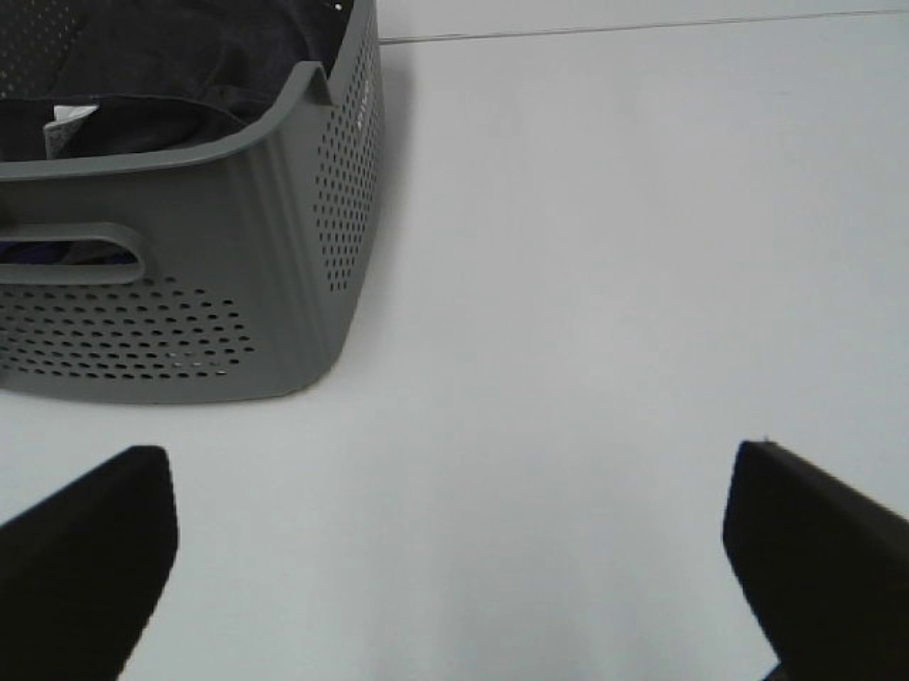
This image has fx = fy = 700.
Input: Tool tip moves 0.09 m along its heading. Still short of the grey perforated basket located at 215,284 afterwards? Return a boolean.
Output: True
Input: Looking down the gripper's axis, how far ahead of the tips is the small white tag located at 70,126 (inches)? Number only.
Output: 12.1
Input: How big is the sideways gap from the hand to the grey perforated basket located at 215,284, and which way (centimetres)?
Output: 10.9 to the left
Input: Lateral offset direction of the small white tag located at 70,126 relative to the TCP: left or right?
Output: left
